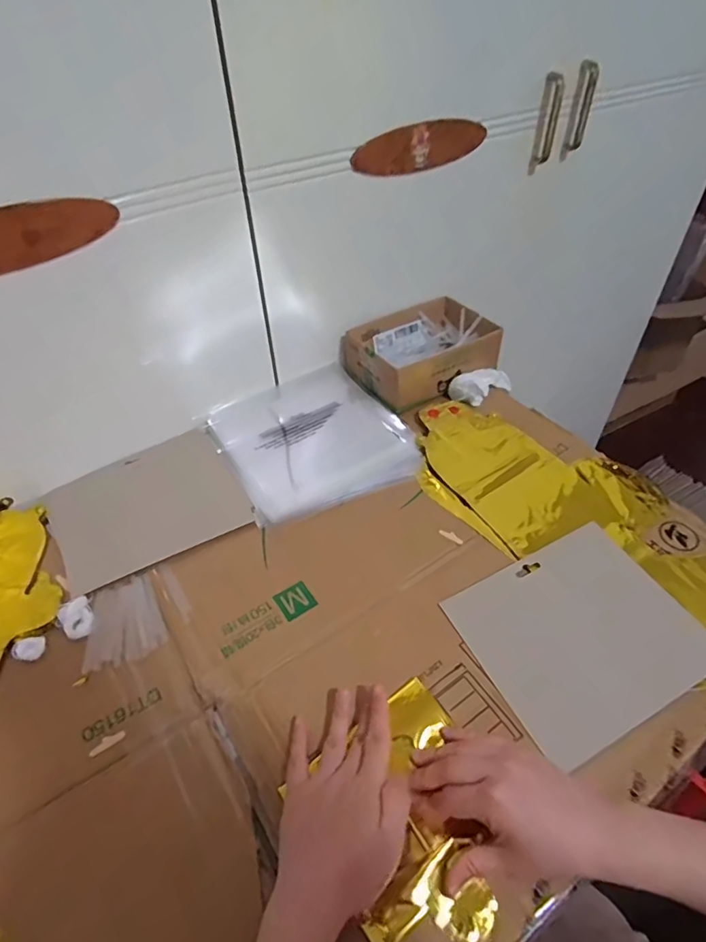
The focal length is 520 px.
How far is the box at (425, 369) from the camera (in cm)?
73.5
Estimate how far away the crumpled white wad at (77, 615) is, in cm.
47.7
